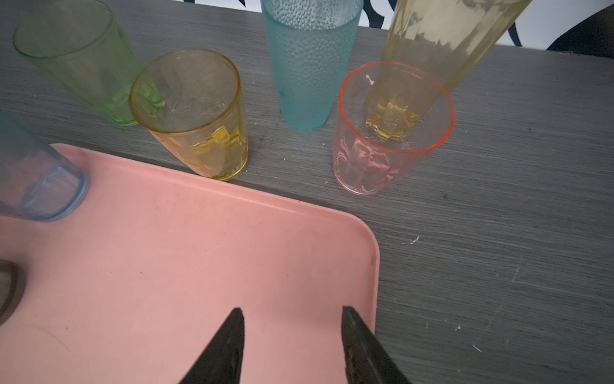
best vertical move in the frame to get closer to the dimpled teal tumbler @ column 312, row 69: up
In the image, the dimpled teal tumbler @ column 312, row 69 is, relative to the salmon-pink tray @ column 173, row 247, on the right.
